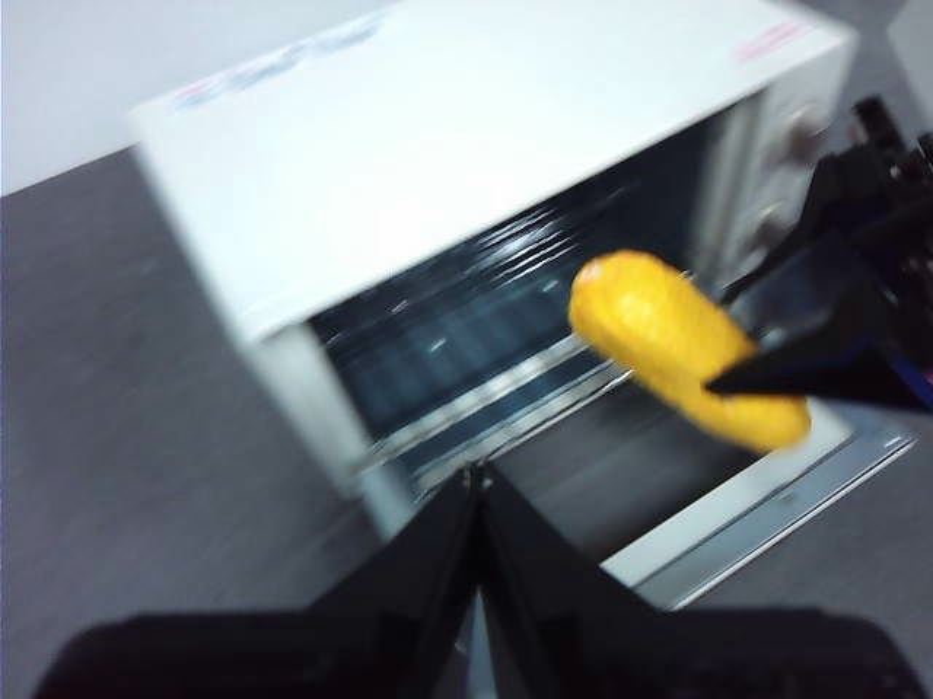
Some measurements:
Input: How should I move — left/right, up/down — so the gripper aims at the oven (centimeters)? Answer in a sentence.
Output: Go 4.4 cm left and 3.1 cm up.
Input: Tool tip moves 40 cm along its heading. Still short of the oven afterwards? (Y/N)
Output: N
